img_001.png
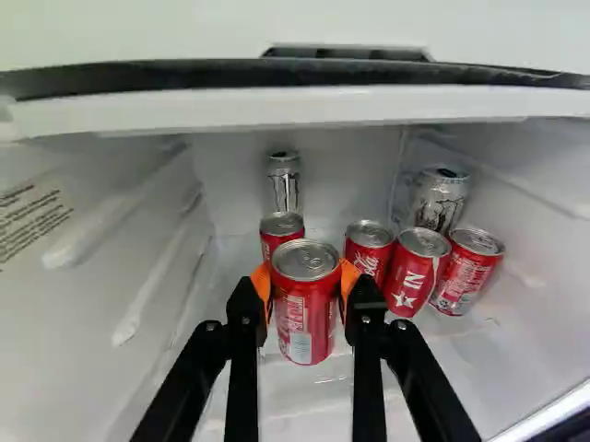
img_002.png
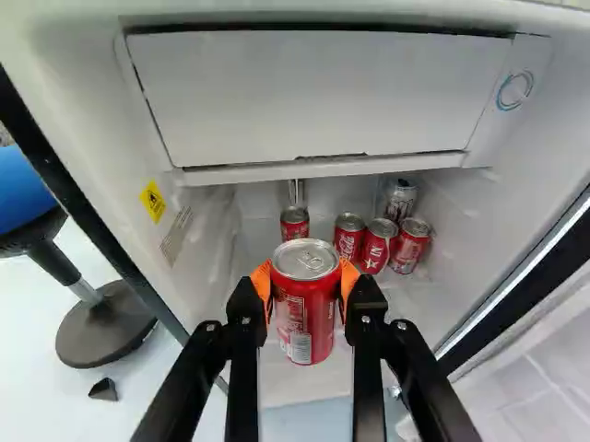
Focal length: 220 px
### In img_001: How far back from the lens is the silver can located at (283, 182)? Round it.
13 inches, roughly.

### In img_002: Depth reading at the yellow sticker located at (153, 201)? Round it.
Close to 8 inches.

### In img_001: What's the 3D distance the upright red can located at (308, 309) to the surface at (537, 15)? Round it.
Close to 8 inches.

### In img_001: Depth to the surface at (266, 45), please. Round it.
Roughly 4 inches.

